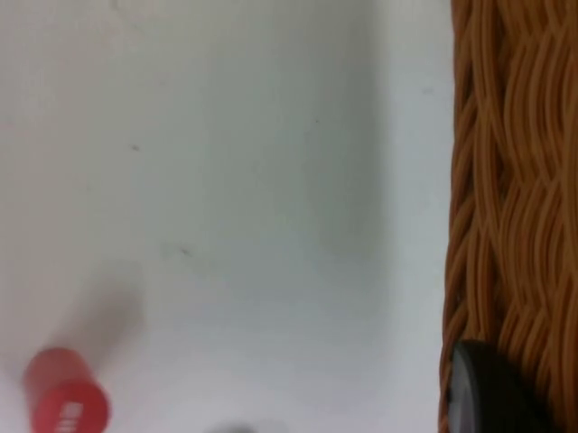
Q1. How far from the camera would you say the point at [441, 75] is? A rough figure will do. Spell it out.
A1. fifteen inches

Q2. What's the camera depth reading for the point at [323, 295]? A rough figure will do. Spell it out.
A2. thirteen inches

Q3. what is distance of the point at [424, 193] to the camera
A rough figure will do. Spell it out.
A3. fifteen inches

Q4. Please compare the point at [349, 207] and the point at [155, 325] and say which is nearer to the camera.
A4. the point at [155, 325]

